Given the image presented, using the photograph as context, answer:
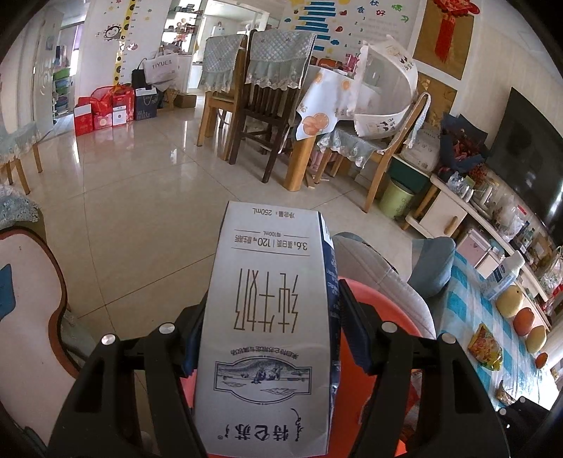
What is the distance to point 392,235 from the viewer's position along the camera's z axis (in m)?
1.262

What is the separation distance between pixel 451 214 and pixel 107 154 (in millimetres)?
2513

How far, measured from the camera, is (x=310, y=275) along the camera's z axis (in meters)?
0.095

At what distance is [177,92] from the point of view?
2312 mm

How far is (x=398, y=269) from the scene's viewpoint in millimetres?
1017

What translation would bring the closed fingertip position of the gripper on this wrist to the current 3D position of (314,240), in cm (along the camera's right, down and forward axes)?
(1.8, -2.9, -2.4)

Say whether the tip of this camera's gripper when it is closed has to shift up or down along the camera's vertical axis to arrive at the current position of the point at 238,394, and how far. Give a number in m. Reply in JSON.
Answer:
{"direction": "down", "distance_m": 0.026}

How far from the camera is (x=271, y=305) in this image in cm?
8.5

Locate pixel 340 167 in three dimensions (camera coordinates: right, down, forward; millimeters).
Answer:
(539, -536, 1754)

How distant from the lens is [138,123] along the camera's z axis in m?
1.866

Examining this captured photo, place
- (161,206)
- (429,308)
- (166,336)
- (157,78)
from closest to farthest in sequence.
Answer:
1. (166,336)
2. (429,308)
3. (161,206)
4. (157,78)

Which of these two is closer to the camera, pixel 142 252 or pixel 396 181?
pixel 142 252

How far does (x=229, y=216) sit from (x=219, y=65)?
1.424 metres

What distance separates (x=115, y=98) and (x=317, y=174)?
2.288 meters

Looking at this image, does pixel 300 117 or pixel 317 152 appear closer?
pixel 300 117

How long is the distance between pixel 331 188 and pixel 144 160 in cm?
137.5

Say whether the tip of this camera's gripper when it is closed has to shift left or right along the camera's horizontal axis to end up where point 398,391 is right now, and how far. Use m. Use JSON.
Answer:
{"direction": "right", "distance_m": 0.034}

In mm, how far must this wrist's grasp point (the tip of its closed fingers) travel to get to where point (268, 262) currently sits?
40

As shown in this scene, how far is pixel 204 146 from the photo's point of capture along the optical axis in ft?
5.277

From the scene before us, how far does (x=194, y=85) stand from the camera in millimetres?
2665

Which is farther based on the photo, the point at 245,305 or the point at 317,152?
the point at 317,152

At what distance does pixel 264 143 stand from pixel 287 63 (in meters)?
0.529

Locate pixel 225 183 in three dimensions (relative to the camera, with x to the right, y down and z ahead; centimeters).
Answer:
(-31.2, -27.0, 122.3)

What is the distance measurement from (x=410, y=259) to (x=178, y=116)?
278.3cm

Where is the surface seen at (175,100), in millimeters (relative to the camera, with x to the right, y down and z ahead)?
(-1505, -1889, 2497)

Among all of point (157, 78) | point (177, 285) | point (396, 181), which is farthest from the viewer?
point (157, 78)

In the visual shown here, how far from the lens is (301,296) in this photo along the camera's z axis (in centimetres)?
8.8
